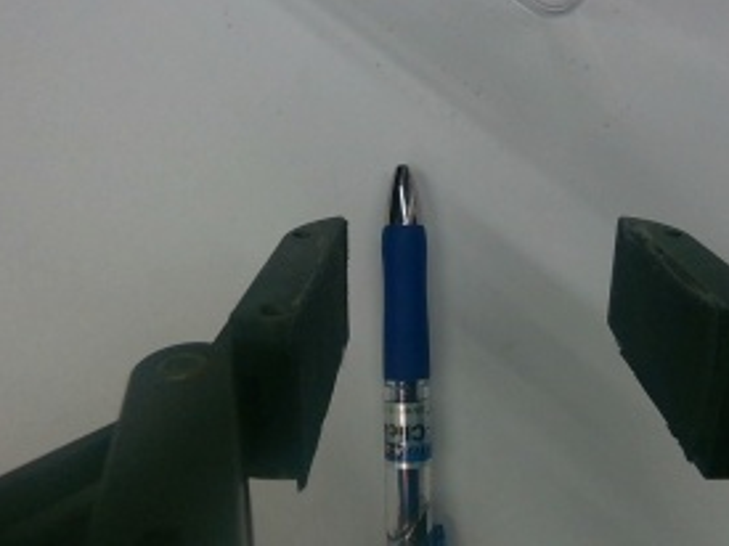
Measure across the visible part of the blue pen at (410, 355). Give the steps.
Physical size ≈ 1.1 cm
Edges: (384, 357), (427, 354)
Size in the image = sqrt((427 - 384)^2 + (357 - 354)^2) = 43 px
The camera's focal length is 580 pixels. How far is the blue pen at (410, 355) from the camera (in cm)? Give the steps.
Depth = focal length * physical size / size in the image = 580 * 1.1 / 43 = 14.8 cm
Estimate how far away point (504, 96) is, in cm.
15.8
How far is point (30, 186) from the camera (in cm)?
16.5
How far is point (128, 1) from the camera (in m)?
0.17
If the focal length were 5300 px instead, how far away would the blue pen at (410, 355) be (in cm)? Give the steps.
Depth = focal length * physical size / size in the image = 5300 * 1.1 / 43 = 135.6 cm
